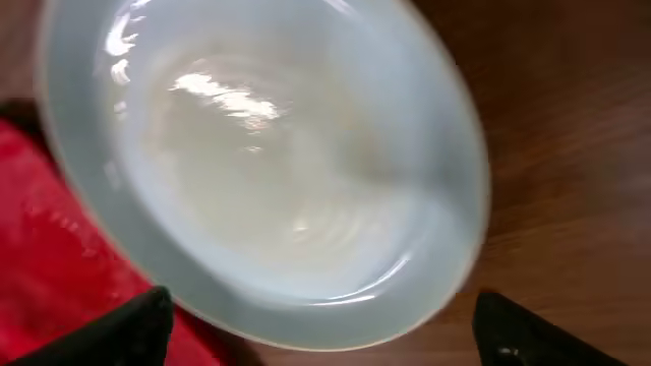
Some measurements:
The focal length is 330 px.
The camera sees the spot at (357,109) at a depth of 12.5 cm.
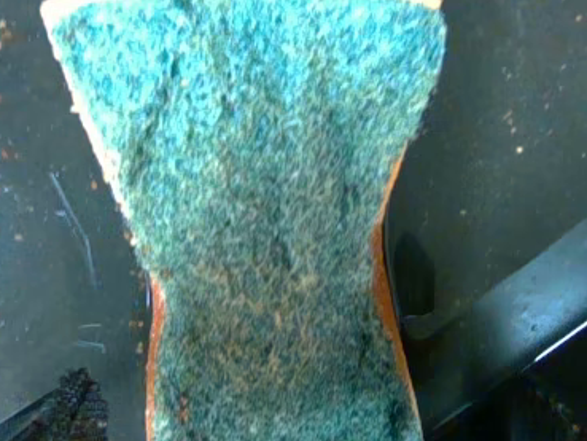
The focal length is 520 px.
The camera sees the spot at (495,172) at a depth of 10.8 cm.
